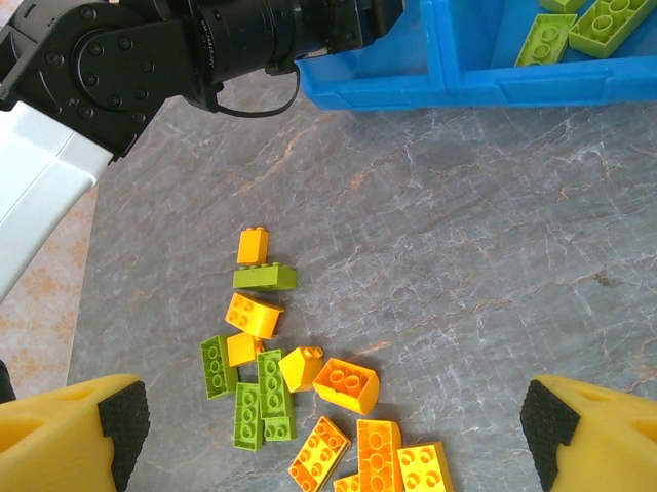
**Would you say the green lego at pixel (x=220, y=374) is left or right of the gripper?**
left

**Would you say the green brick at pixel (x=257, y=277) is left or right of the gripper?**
left

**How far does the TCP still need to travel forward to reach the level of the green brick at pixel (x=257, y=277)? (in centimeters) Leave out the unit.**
29.7

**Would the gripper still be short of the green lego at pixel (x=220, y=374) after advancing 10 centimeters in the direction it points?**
yes

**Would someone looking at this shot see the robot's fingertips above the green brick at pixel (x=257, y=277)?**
no

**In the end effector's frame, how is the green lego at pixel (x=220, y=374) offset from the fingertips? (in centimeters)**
left by 12.4 / down by 25.0 / forward by 26.3

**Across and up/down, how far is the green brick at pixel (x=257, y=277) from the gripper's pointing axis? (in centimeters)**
left by 8.0 / down by 14.6

